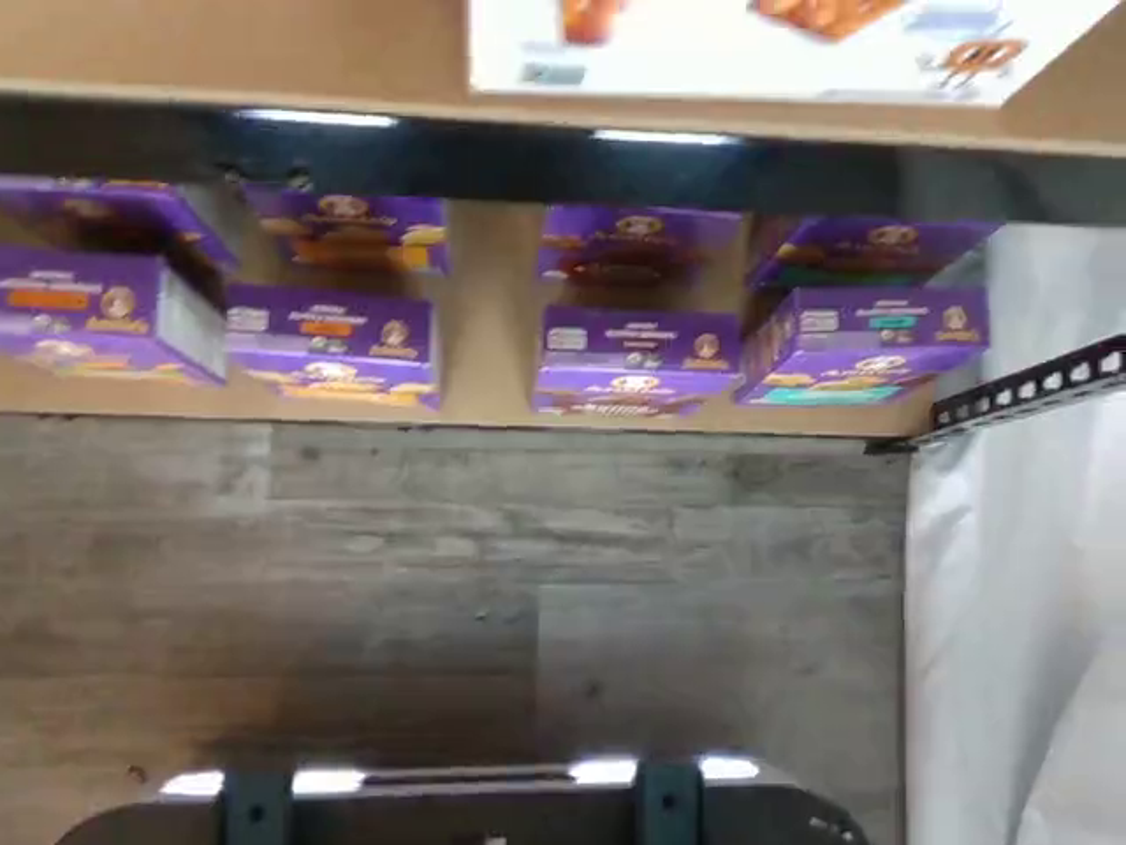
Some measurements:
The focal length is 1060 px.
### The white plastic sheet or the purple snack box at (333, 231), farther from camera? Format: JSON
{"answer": "white plastic sheet"}

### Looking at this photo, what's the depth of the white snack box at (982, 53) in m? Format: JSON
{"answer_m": 0.255}

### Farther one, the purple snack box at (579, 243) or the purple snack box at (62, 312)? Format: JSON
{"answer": "purple snack box at (579, 243)"}

